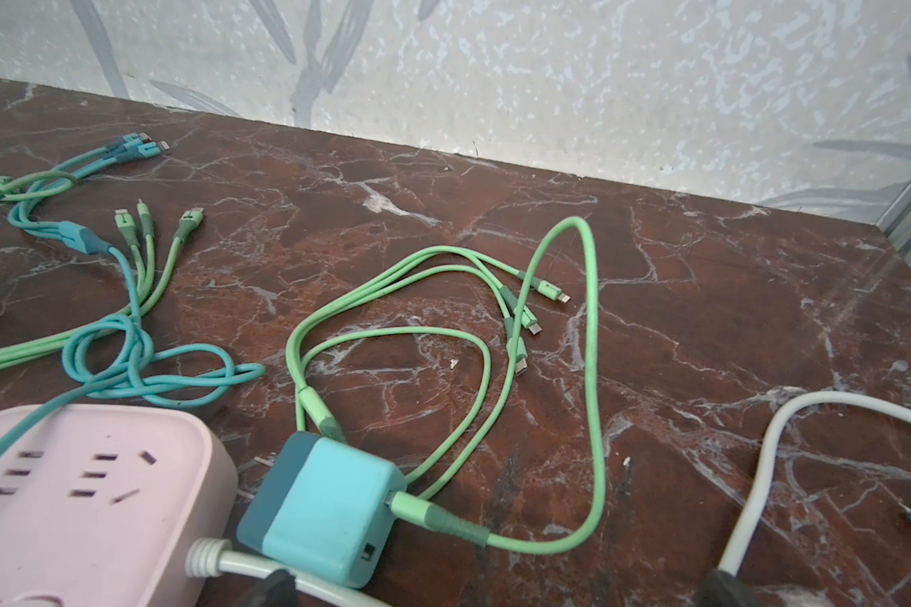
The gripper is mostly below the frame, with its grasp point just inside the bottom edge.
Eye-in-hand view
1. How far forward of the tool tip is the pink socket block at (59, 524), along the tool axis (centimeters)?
Still 3.4 centimeters.
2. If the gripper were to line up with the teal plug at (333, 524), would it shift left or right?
Going by the photo, left.
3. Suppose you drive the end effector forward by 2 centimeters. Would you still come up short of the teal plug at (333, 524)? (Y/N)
Y.
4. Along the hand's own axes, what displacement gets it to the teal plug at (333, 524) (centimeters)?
Move 5.4 centimeters to the left, 2.3 centimeters down and 3.9 centimeters forward.
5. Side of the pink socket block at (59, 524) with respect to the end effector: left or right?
The pink socket block at (59, 524)? left.
